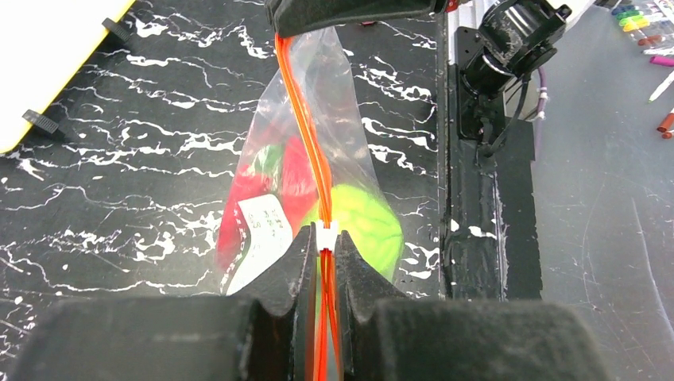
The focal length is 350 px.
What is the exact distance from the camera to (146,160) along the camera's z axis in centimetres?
40.5

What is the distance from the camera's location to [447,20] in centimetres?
54.4

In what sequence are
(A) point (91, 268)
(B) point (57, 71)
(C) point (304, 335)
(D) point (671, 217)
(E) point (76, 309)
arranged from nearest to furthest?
(E) point (76, 309)
(C) point (304, 335)
(A) point (91, 268)
(B) point (57, 71)
(D) point (671, 217)

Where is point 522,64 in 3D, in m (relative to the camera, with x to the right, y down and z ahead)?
(0.229, -0.154, 0.406)

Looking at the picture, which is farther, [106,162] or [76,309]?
[106,162]

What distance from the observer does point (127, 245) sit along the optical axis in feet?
1.218

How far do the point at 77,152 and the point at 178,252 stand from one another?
0.171 meters

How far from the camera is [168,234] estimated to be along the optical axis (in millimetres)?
381

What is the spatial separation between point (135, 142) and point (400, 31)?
0.408 m

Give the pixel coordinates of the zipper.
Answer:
(306, 119)

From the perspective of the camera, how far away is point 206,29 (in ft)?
1.564

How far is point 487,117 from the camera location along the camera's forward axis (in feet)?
1.580

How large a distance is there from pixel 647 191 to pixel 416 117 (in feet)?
1.174

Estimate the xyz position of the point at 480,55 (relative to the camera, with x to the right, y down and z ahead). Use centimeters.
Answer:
(19.9, -18.3, 45.3)

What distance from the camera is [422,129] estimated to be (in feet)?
1.551

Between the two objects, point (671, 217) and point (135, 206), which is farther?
point (671, 217)

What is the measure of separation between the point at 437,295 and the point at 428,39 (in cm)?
38.1

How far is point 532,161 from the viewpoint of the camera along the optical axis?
0.480m
